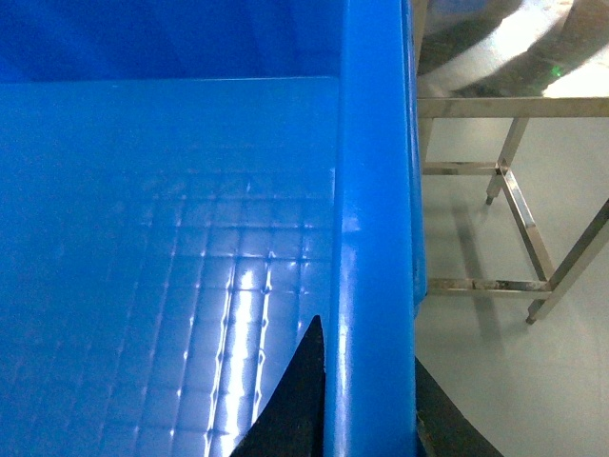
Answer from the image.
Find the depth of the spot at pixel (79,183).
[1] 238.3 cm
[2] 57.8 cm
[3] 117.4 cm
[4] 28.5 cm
[4] 28.5 cm

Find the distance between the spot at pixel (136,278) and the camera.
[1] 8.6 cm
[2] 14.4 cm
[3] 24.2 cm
[3] 24.2 cm

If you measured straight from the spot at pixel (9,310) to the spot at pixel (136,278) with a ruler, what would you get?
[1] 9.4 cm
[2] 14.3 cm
[1] 9.4 cm

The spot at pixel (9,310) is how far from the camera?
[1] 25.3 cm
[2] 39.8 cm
[1] 25.3 cm

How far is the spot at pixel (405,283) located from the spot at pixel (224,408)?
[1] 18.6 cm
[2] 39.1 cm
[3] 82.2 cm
[1] 18.6 cm

